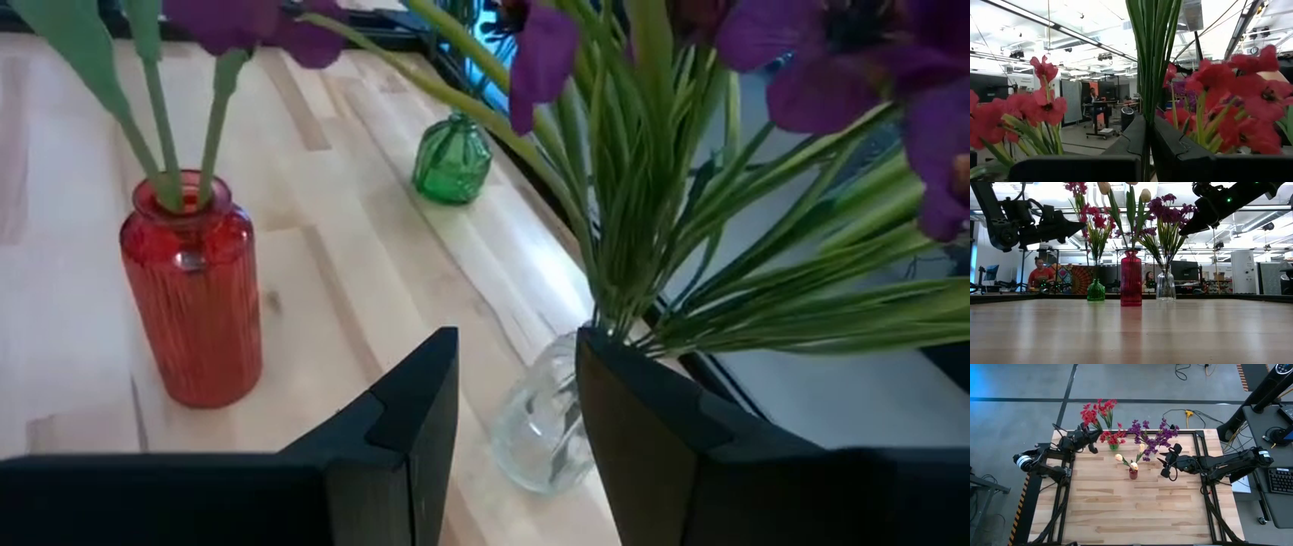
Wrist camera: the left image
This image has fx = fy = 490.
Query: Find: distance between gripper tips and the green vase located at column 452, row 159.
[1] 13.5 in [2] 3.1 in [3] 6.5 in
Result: 1
